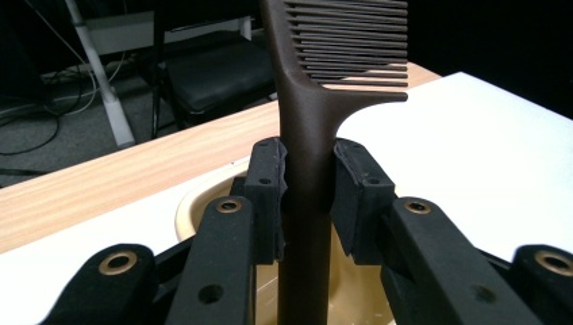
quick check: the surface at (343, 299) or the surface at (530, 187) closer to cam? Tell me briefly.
The surface at (343, 299) is closer.
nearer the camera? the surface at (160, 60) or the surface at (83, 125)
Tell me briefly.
It's the surface at (160, 60).
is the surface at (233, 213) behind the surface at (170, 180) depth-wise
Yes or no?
no
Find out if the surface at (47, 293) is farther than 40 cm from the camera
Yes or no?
no
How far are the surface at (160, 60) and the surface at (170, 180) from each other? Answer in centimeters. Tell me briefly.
Estimated: 50.8 cm.
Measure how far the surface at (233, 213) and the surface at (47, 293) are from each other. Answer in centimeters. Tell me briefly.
It's about 19.9 cm.
